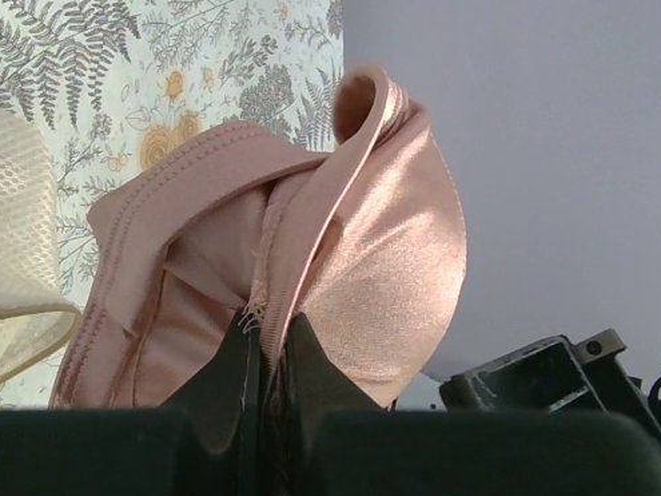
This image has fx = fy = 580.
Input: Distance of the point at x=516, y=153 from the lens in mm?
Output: 771 millimeters
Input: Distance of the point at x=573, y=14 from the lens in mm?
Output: 668 millimeters
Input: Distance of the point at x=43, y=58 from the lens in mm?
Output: 319 millimeters
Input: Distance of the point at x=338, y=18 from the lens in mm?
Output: 691 millimeters
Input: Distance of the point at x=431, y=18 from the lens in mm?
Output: 727 millimeters
